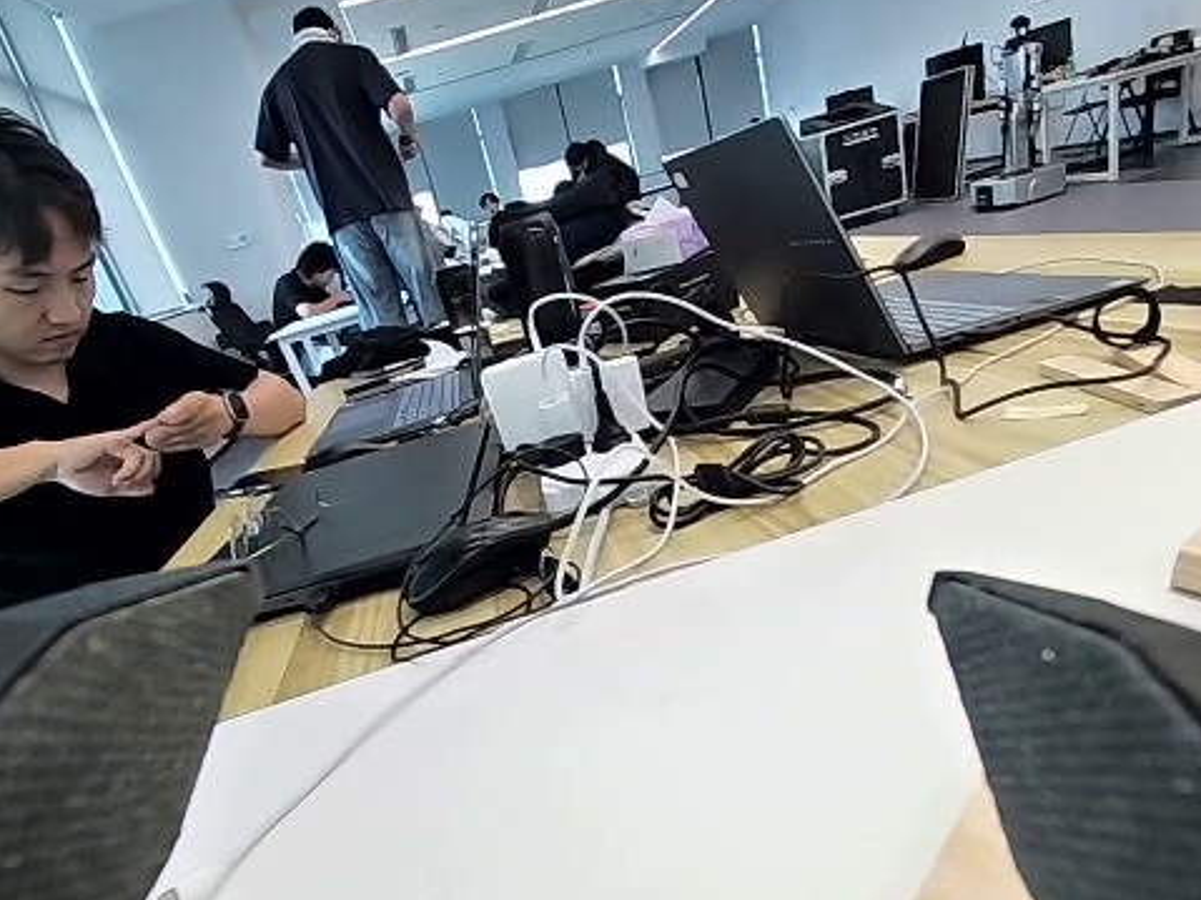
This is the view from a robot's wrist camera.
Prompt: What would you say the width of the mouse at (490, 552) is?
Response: 2.0 inches

